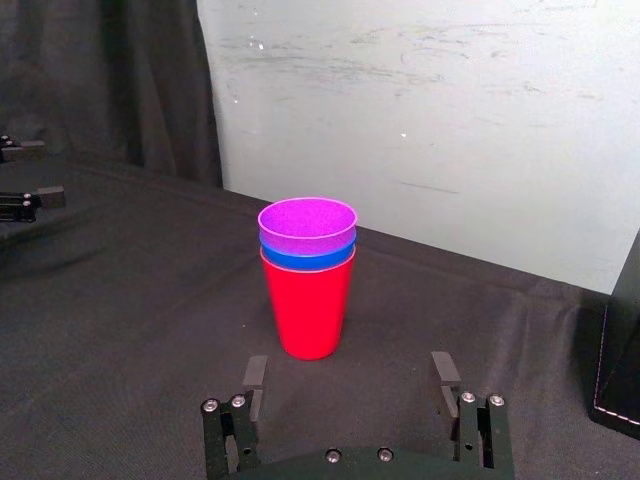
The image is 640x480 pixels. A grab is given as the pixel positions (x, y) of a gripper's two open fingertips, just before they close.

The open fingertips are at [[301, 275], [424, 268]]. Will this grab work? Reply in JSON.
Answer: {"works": false, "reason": "finger_hits_object"}

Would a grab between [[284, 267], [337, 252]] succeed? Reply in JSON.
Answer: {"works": false, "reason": "too_narrow"}

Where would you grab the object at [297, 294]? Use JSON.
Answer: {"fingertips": [[245, 258], [371, 256]]}

